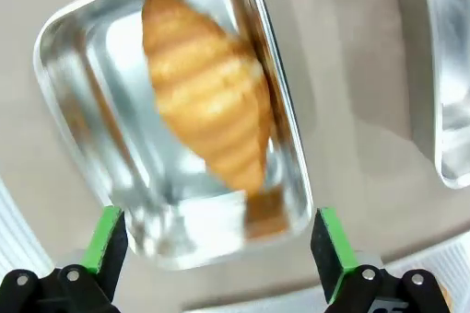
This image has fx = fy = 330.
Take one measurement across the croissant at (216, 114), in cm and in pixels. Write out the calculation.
Real size ≈ 12.4 cm
Edge pixels: (192, 8), (233, 189)
Size in pixels = √((233 − 192)² + (189 − 8)²) = 186 px
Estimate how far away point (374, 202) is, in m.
0.272
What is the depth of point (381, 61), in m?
0.223
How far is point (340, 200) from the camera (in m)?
0.269
